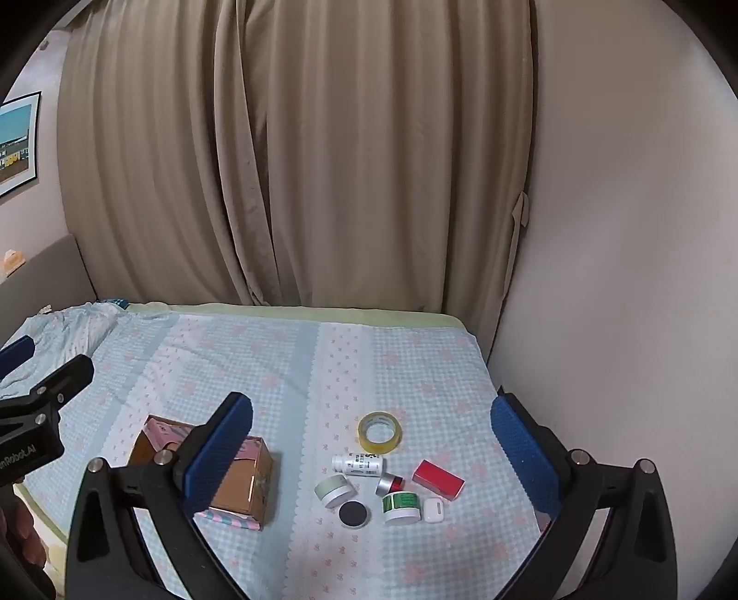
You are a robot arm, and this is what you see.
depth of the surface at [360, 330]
Roughly 910 mm from the viewpoint.
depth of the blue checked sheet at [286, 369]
Roughly 764 mm from the viewpoint.
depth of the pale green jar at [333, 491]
Roughly 441 mm from the viewpoint.
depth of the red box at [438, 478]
Roughly 481 mm from the viewpoint.
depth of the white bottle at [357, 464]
Roughly 514 mm from the viewpoint.
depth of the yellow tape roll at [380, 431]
Roughly 616 mm from the viewpoint.
